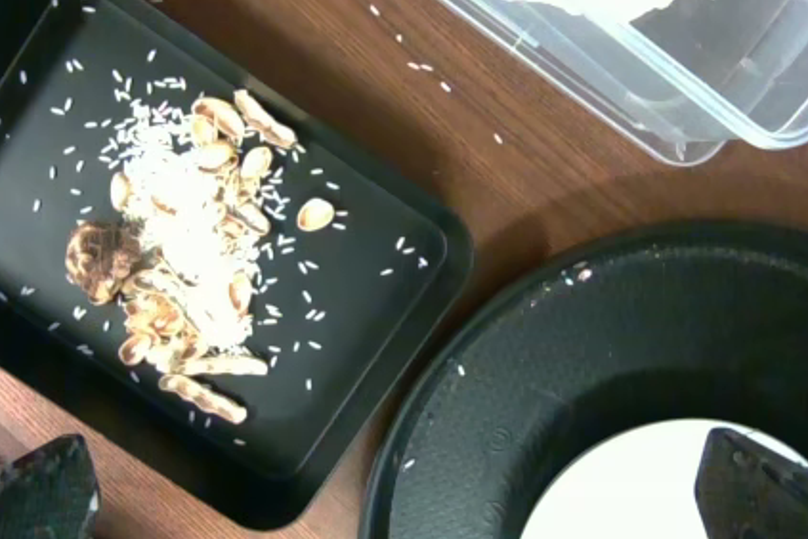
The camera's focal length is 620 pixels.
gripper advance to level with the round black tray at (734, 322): 21.3 centimetres
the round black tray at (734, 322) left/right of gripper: right
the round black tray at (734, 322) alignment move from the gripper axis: right: 18.0 centimetres; down: 11.2 centimetres
